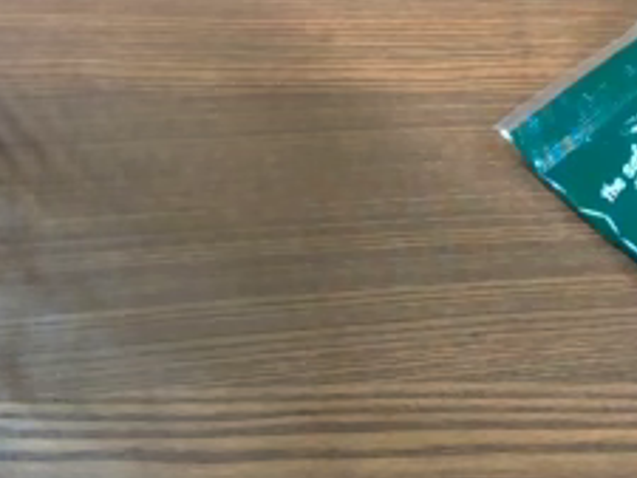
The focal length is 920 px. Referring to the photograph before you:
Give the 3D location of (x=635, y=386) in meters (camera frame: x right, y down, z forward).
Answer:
(0.097, 0.045, 0.268)

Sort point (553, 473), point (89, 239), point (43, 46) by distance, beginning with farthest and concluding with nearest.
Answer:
1. point (43, 46)
2. point (89, 239)
3. point (553, 473)

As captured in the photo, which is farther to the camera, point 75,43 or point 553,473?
point 75,43

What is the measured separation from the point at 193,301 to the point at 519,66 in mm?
151

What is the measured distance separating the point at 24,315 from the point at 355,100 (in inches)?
5.24

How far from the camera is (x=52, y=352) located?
289 millimetres

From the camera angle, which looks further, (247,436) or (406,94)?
(406,94)

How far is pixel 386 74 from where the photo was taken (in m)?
0.349

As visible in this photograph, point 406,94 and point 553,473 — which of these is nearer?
point 553,473

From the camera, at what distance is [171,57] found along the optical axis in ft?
1.173

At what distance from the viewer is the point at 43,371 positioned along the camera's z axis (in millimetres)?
285

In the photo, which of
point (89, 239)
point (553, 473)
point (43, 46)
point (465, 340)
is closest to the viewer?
point (553, 473)

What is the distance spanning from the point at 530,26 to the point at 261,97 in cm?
10.9

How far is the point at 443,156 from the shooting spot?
0.325 m

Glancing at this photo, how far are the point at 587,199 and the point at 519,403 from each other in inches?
3.01

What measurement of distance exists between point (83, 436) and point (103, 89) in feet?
0.440

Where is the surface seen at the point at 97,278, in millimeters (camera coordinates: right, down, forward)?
(-67, 13, 304)

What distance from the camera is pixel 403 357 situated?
0.280 m

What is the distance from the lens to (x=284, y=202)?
12.47 inches

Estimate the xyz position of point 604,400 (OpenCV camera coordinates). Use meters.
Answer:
(0.086, 0.049, 0.266)

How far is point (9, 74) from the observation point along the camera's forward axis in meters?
0.356

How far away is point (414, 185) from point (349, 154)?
26mm

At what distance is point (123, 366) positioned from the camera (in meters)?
0.285
